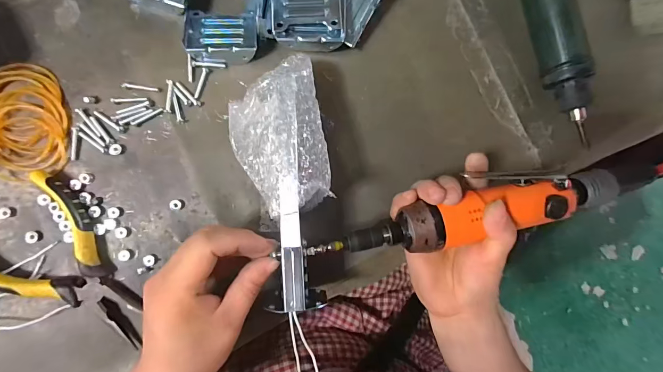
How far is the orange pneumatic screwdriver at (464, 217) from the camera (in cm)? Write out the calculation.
Edges: (303, 252), (590, 195)
Real size across the line of sight: about 22.6 cm
Size in pixels = sqrt((590 - 303)^2 + (252 - 195)^2) = 293 px
Focal length: about 340 px
Distance from the camera = focal length * real size / size in pixels = 340 * 22.6 / 293 = 26.2 cm
